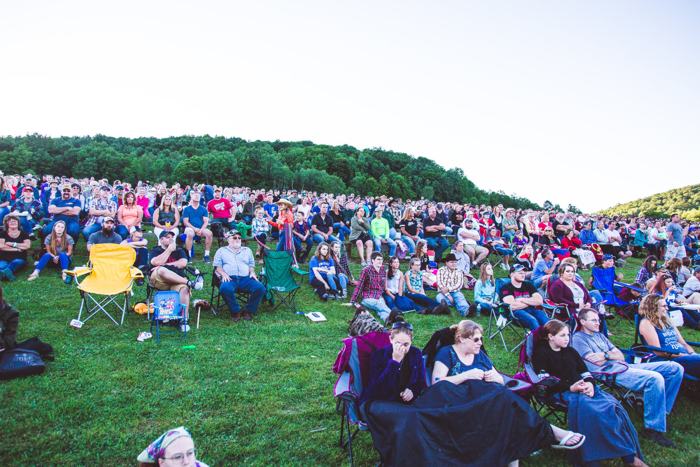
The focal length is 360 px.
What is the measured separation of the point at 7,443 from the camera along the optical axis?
2535 millimetres

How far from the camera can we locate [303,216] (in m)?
9.78

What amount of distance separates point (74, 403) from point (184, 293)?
2.19m

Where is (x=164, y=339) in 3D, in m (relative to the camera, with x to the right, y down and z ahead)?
(-2.34, 1.33, 4.58)

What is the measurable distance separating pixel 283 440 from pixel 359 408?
27.2 inches

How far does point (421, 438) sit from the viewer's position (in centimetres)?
237

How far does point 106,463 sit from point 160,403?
716 millimetres

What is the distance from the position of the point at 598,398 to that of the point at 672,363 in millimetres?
1188

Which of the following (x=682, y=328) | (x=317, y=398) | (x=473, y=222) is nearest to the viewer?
(x=317, y=398)

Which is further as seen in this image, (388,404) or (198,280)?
(198,280)

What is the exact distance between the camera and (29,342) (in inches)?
144

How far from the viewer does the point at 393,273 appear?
675 cm

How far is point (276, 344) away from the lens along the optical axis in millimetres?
4692

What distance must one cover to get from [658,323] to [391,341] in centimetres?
329

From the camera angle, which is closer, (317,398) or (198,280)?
(317,398)

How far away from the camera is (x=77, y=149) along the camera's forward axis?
41.0 meters

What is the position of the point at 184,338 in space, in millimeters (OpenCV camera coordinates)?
(-2122, 1339, 4660)

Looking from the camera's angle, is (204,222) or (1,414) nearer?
(1,414)

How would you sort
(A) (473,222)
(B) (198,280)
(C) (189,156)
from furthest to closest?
(C) (189,156) → (A) (473,222) → (B) (198,280)

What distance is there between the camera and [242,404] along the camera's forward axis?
3249 millimetres

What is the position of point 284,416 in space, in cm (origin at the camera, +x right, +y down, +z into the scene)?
(-56, 157, 313)

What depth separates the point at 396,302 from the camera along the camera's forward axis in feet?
21.6

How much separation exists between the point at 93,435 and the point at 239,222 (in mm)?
7888
